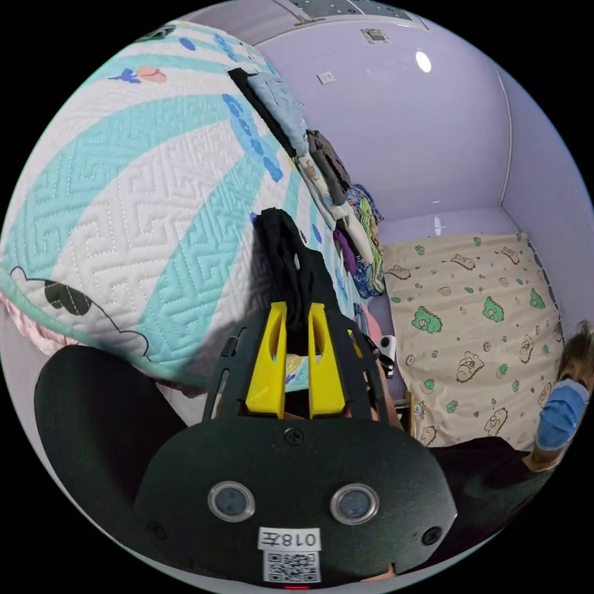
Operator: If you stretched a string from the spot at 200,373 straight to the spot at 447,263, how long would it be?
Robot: 218.4 cm.
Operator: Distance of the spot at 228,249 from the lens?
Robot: 20.9 cm.
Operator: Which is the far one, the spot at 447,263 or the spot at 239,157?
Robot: The spot at 447,263.
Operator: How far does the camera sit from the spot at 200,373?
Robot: 18.4 cm.
